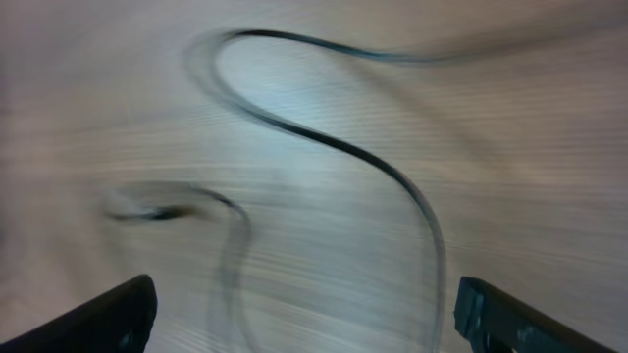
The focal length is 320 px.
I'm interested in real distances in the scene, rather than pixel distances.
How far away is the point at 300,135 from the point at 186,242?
14.2 centimetres

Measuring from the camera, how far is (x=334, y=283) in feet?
0.624

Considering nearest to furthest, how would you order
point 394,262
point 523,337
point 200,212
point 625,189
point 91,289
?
point 523,337 < point 625,189 < point 394,262 < point 200,212 < point 91,289

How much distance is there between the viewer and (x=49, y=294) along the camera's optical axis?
43.2 cm

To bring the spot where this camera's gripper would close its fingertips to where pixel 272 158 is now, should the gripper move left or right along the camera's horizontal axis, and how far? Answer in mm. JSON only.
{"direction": "left", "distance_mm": 25}

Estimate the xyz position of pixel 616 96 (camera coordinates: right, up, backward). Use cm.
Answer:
(11.4, 3.0, -11.8)

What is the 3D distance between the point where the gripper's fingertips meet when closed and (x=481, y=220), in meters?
0.095

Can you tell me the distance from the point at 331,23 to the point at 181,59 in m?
0.132

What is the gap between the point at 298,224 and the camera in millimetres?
200

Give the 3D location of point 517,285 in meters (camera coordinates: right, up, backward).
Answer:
(0.092, -0.049, -0.140)

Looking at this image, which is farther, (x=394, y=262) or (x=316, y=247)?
(x=316, y=247)

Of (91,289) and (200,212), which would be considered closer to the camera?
(200,212)

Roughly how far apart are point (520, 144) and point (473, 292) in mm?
79

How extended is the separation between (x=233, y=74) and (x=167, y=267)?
17.8 cm

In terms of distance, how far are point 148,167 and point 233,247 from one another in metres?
0.117

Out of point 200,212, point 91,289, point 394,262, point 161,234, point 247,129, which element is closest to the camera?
point 394,262

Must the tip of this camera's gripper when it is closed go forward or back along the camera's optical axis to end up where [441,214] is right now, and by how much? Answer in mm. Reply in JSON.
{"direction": "forward", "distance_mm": 60}

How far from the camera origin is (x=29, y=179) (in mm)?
435

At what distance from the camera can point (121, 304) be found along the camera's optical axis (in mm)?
77

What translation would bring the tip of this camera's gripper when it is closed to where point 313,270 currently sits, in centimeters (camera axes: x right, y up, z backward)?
(0.2, -2.4, -10.2)

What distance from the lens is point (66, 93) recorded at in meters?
0.356

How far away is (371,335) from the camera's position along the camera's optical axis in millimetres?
180

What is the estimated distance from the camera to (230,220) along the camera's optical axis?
0.232 meters

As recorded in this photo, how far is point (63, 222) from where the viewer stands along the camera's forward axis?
388 mm

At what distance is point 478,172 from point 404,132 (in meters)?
0.039

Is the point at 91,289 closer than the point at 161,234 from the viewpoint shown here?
No

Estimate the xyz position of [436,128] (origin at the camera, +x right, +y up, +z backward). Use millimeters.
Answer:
(60, 22, -152)
